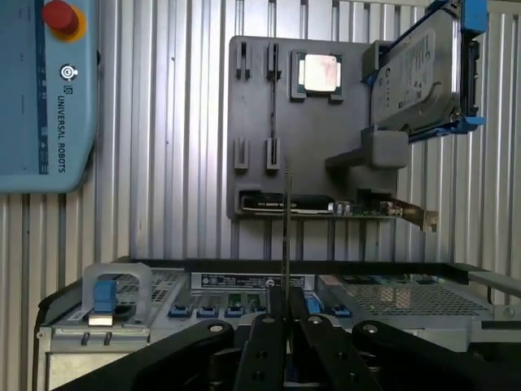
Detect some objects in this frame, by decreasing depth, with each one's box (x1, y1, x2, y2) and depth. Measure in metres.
1. hard drive: [371, 2, 479, 141]; 0.281 m
2. metal server chassis: [33, 260, 521, 391]; 0.250 m

